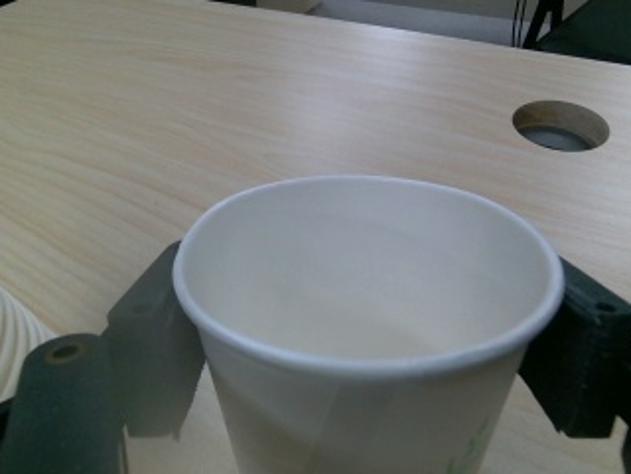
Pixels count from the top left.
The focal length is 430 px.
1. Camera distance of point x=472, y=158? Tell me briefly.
That's 22.5 centimetres.
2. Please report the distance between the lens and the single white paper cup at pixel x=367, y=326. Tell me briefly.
Approximately 11.4 centimetres.
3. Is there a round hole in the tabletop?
Yes, there is.
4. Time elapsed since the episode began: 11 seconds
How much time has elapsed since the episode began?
11 seconds have elapsed since the episode began.
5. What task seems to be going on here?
The gripper seems to be picking up or moving a paper cup.
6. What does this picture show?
A dark two-fingered gripper holds an empty white paper cup at a light wood-grain table with a round hole in its top.
